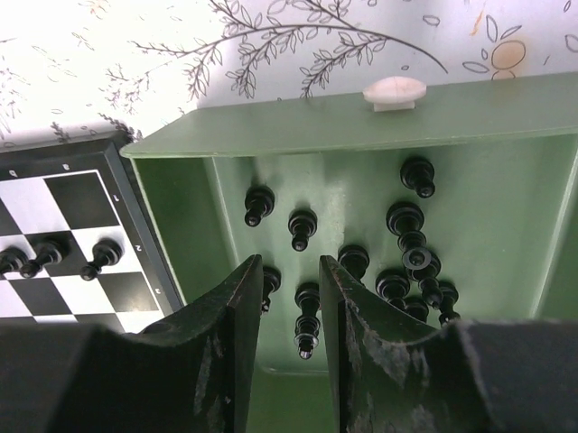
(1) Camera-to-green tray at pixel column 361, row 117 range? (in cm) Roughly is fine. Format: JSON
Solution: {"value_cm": 12}
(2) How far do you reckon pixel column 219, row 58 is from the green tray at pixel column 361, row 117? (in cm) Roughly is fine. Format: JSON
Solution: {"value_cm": 8}
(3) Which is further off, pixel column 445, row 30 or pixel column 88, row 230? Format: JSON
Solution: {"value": "pixel column 88, row 230"}
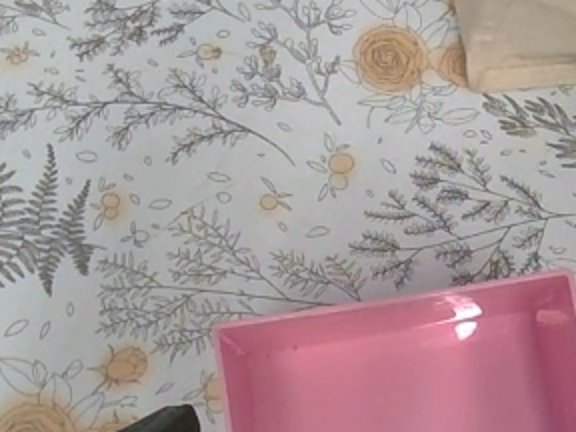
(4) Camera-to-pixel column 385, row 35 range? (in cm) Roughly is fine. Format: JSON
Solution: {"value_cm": 44}
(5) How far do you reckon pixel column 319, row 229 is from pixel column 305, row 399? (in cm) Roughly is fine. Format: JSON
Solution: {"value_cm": 9}
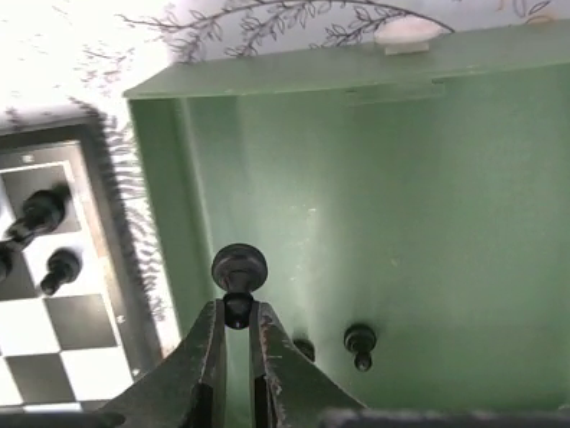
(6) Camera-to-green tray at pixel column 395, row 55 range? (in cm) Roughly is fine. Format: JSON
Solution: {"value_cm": 19}
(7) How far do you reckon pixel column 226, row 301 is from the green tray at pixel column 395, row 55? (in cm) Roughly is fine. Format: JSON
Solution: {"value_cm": 10}
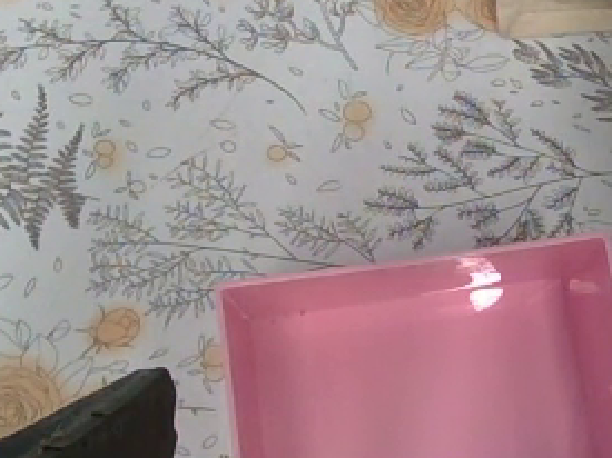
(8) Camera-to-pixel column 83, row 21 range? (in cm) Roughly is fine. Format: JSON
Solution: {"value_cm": 44}
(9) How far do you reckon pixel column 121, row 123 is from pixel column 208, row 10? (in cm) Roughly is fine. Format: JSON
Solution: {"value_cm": 7}
